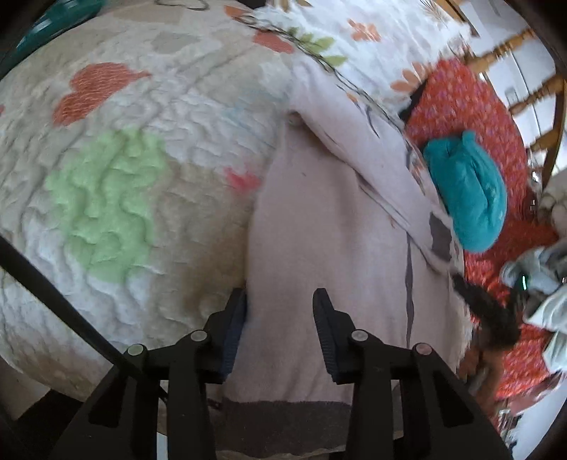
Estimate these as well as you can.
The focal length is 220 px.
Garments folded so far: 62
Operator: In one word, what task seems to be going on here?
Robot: Folding
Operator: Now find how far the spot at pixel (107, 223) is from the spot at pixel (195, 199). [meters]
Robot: 0.059
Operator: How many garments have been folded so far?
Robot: 62 garments
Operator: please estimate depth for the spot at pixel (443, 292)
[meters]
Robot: 0.309
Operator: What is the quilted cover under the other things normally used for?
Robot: It is normally spread over a bed to cover it and keep a sleeper warm.
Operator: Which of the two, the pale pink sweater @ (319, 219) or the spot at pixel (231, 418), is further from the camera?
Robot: pale pink sweater @ (319, 219)
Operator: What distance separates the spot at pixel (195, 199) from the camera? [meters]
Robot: 0.133
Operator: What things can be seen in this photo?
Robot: A mauve garment with dark trim, a pale quilted cover with coloured shapes, floral and red patterned fabric, a teal item and black gripper fingers are in view.
